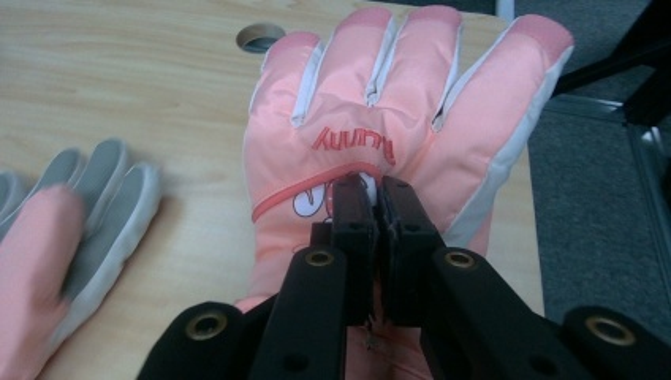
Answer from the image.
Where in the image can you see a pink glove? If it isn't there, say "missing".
<396, 127>
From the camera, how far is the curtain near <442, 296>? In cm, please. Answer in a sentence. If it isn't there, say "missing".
missing
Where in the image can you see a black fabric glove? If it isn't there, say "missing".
missing
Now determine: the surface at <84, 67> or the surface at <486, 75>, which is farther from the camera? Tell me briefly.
The surface at <84, 67>, I'd say.
